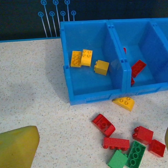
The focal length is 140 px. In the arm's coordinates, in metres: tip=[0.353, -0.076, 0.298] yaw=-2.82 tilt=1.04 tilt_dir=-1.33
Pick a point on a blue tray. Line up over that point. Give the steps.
Blue tray: pixel (92, 95)
Where the gripper would land: (86, 158)
Gap right in the picture: about 0.007 m
Gap up in the picture: about 0.144 m
Picture right, in the arm's axes = (cos(yaw), sin(yaw)) = (cos(-2.82), sin(-2.82)) = (-0.949, -0.316)
Picture up, in the arm's axes = (-sin(yaw), cos(yaw)) = (0.316, -0.949)
Move = gap right * picture right + gap up * picture up = 0.007 * (-0.949, -0.316) + 0.144 * (0.316, -0.949) = (0.039, -0.139) m
Target = tip + move = (0.353, -0.076) + (0.039, -0.139) = (0.392, -0.215) m
Length of the move = sqrt(0.039^2 + (-0.139)^2) = 0.144 m
Lined up already (within 0.02 m)? 0.144 >= 0.02, so no
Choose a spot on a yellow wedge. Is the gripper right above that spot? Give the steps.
Yellow wedge: pixel (125, 102)
Where the gripper would land: (86, 158)
Gap right in the picture: about 0.106 m
Gap up in the picture: about 0.145 m
Picture right, in the arm's axes = (cos(yaw), sin(yaw)) = (cos(-2.82), sin(-2.82)) = (-0.949, -0.316)
Picture up, in the arm's axes = (-sin(yaw), cos(yaw)) = (0.316, -0.949)
Move = gap right * picture right + gap up * picture up = 0.106 * (-0.949, -0.316) + 0.145 * (0.316, -0.949) = (-0.055, -0.171) m
Target = tip + move = (0.353, -0.076) + (-0.055, -0.171) = (0.298, -0.247) m
Length of the move = sqrt((-0.055)^2 + (-0.171)^2) = 0.180 m
Lined up (within 0.02 m)? 0.180 >= 0.02, so no
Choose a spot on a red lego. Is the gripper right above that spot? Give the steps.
Red lego: pixel (137, 67)
Where the gripper would land: (86, 158)
Gap right in the picture: about 0.160 m
Gap up in the picture: about 0.275 m
Picture right, in the arm's axes = (cos(yaw), sin(yaw)) = (cos(-2.82), sin(-2.82)) = (-0.949, -0.316)
Picture up, in the arm's axes = (-sin(yaw), cos(yaw)) = (0.316, -0.949)
Move = gap right * picture right + gap up * picture up = 0.160 * (-0.949, -0.316) + 0.275 * (0.316, -0.949) = (-0.065, -0.312) m
Target = tip + move = (0.353, -0.076) + (-0.065, -0.312) = (0.288, -0.388) m
Length of the move = sqrt((-0.065)^2 + (-0.312)^2) = 0.319 m
Lined up (within 0.02 m)? 0.319 >= 0.02, so no
